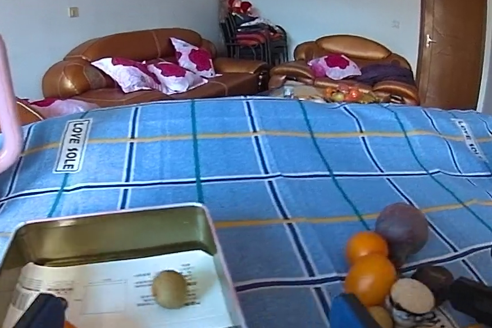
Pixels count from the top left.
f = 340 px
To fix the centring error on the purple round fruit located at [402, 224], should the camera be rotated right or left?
right
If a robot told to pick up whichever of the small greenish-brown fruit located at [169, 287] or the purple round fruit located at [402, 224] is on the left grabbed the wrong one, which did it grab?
the purple round fruit
